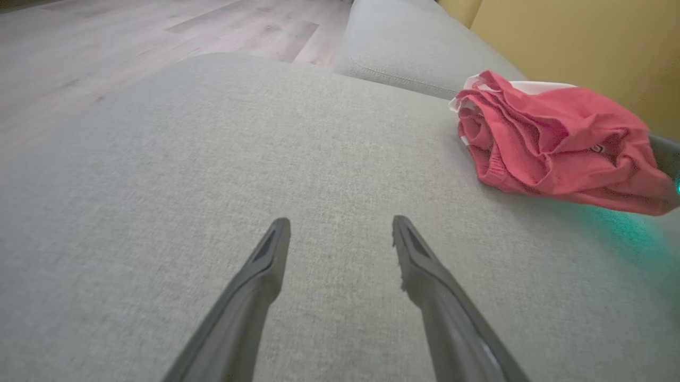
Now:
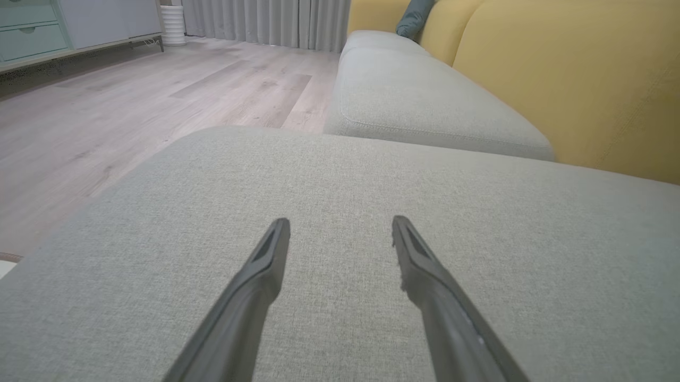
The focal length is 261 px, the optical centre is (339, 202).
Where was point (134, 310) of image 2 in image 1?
[142, 202]
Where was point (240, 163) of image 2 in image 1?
[248, 85]
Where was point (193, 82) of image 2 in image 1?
[191, 17]
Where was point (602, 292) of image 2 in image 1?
[593, 237]
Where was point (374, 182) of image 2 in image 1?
[385, 118]
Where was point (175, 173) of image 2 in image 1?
[180, 87]
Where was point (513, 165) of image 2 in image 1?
hidden
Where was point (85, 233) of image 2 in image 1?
[87, 132]
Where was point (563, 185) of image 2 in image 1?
hidden
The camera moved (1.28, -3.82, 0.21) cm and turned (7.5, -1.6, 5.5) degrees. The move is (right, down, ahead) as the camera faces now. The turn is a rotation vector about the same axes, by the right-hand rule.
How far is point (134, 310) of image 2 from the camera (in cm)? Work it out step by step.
Same point in image 1: (142, 202)
Lens distortion: too large to triangulate
Depth ≈ 16.8 cm
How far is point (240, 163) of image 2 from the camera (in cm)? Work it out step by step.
Same point in image 1: (248, 85)
Lens distortion: small
With the camera's turn undone = (248, 85) rotated by (-7.5, 1.6, -5.5) degrees = (251, 133)
Shift in y = 133 − 163 = -30 px
Pixels from centre = 133 − 202 = -69 px
Depth = (focal length × move down − pixels from centre × move ahead) ÷ shift = (261 × (-3.82) − (-69) × 0.21) ÷ (-30) = (-997.02 − (-14.49)) ÷ (-30) = -982.53 ÷ (-30) = 32.8 cm
